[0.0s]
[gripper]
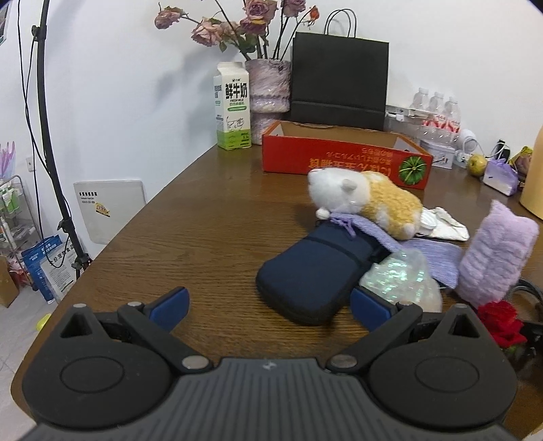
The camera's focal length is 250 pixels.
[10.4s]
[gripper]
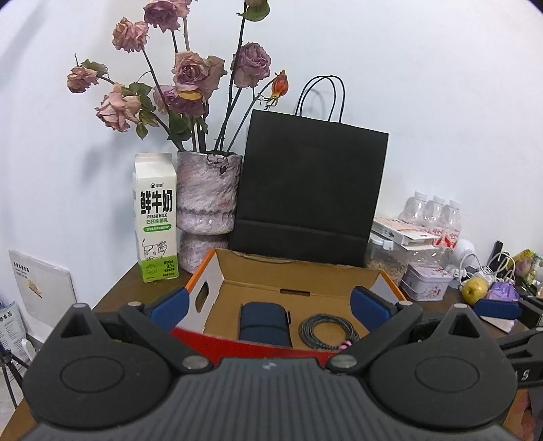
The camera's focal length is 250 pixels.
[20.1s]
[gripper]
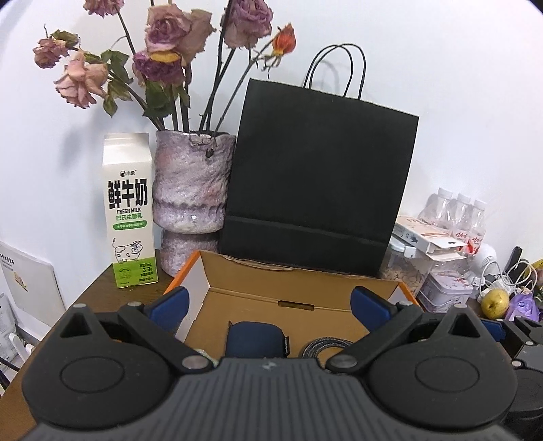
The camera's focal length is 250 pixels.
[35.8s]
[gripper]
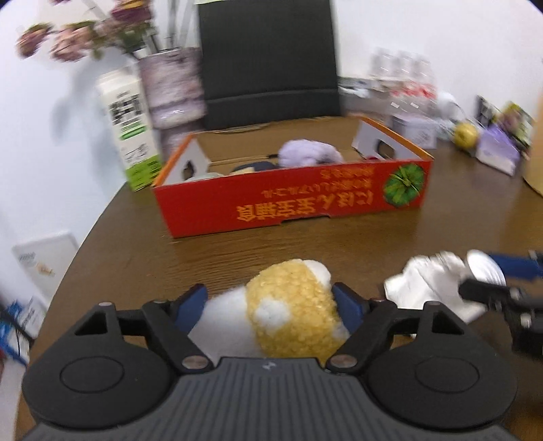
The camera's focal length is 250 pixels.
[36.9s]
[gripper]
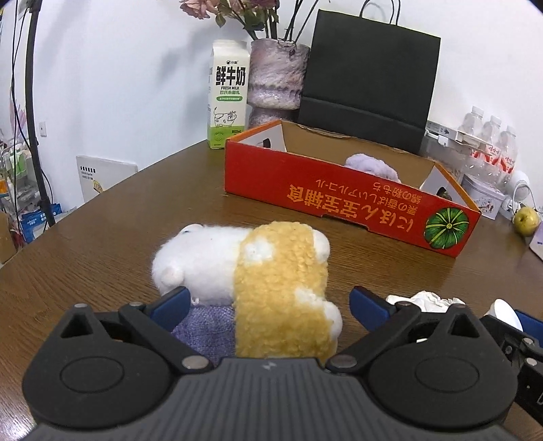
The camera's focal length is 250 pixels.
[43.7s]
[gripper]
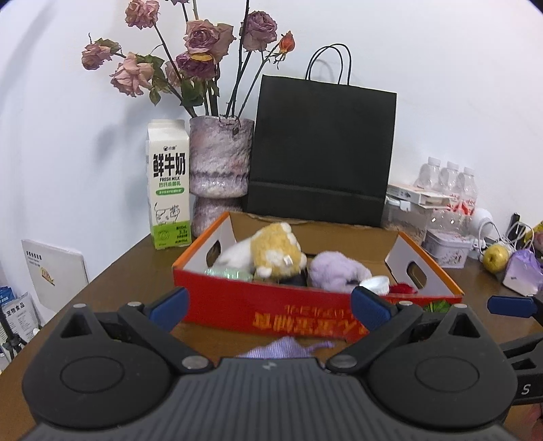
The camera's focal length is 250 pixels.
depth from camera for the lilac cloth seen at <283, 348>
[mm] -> 233 mm
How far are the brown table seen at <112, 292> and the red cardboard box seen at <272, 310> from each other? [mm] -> 228 mm
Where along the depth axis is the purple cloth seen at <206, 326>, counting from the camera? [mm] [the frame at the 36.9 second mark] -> 161 mm
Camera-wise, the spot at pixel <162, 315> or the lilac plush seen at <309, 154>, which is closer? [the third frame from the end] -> the spot at pixel <162, 315>
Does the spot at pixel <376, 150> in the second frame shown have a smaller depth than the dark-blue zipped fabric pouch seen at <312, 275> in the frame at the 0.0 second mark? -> no
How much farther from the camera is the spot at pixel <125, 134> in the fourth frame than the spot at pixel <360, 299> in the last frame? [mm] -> 246 mm
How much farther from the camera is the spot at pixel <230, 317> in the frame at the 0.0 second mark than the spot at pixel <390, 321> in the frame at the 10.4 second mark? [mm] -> 107 mm
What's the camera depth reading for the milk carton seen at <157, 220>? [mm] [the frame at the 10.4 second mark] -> 410 mm
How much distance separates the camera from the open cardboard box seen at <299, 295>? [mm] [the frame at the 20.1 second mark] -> 385 mm
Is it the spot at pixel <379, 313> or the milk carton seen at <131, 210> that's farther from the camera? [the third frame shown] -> the milk carton seen at <131, 210>
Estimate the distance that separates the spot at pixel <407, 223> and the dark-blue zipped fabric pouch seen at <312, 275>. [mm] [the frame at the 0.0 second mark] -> 123 mm
